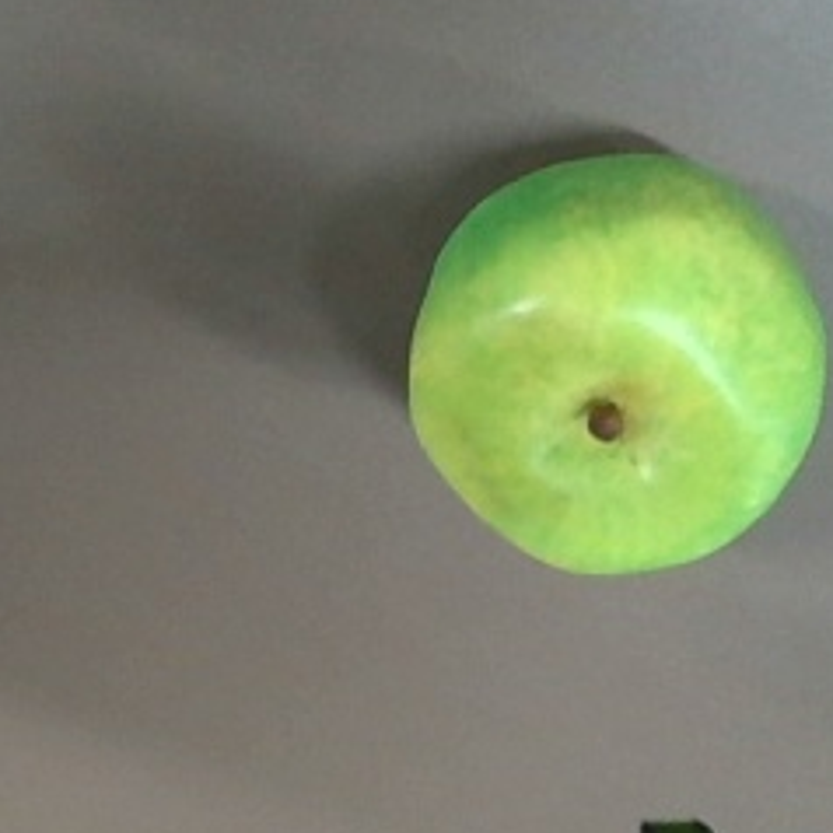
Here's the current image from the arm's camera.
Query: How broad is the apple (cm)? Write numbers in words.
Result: seven centimetres
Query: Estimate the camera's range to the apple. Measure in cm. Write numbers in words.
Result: twenty-three centimetres
